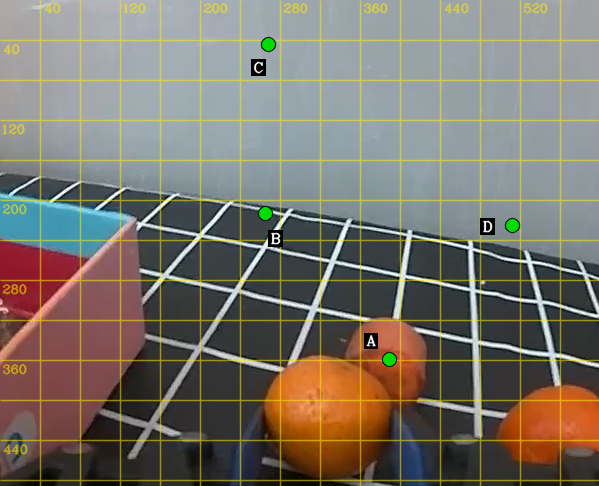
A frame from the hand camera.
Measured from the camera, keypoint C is 13.4 in away.
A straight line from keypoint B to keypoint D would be 6.8 in long.
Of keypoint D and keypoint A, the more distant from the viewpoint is keypoint D.
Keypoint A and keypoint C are 9.5 in apart.
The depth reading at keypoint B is 13.4 in.
